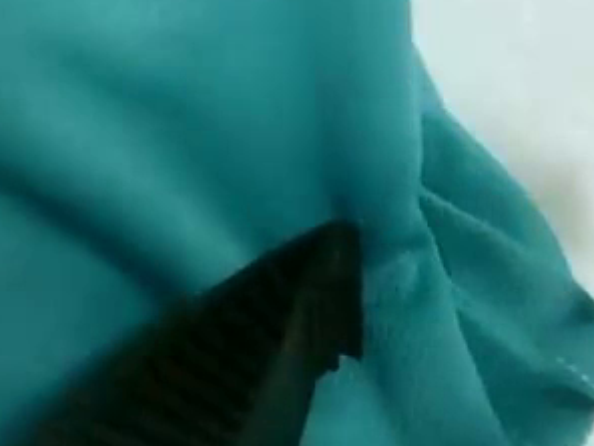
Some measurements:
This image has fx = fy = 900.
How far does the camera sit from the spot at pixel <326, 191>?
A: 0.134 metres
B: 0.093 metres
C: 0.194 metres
A: 0.134 metres
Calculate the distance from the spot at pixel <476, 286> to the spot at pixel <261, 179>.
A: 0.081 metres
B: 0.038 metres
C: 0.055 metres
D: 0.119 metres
B: 0.038 metres
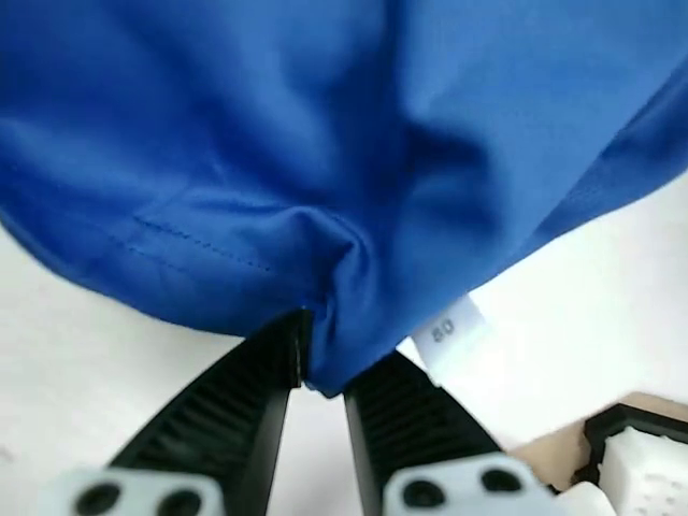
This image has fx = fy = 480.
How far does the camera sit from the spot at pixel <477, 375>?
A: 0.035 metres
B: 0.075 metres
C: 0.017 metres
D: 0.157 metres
D: 0.157 metres
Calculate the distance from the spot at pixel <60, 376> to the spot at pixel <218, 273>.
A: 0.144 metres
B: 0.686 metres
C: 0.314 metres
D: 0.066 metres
D: 0.066 metres
